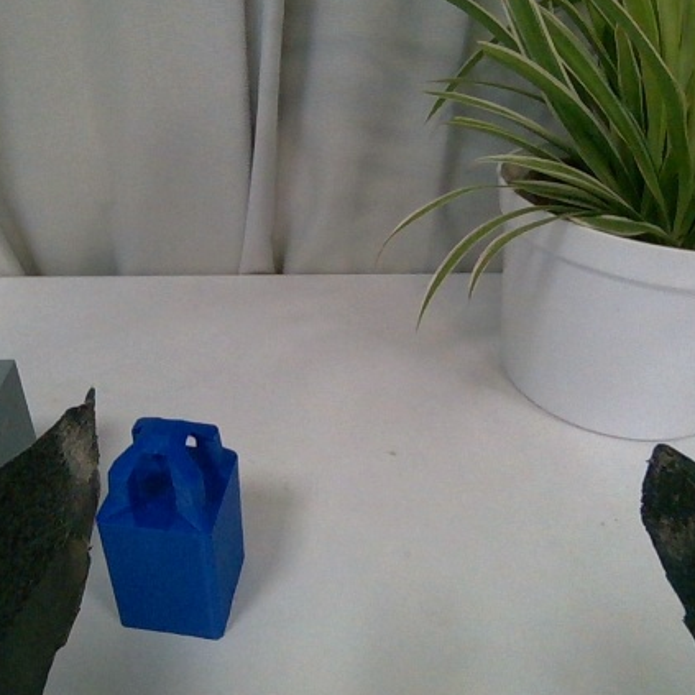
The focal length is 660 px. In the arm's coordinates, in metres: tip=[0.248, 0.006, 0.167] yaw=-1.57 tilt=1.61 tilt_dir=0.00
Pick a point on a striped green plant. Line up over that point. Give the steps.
Striped green plant: pixel (666, 107)
Spot straight below the gripper: below the picture
Error right in the picture ≈ 0.167 m
Error up in the picture ≈ 0.244 m
Picture right, in the arm's axes = (cos(yaw), sin(yaw)) = (cos(-1.57), sin(-1.57)) = (0.001, -1.000)
Picture up, in the arm's axes = (-sin(yaw), cos(yaw)) = (1.000, 0.001)
Move = error right × picture right + error up × picture up = 0.167 × (0.001, -1.000) + 0.244 × (1.000, 0.001) = (0.244, -0.167) m
Goal = tip + move = (0.248, 0.006) + (0.244, -0.167) = (0.492, -0.161) m
Length of the move = √(0.244² + (-0.167)²) = 0.296 m
Lined up to begin with (within 0.02 m)? 0.296 ≥ 0.02, so no
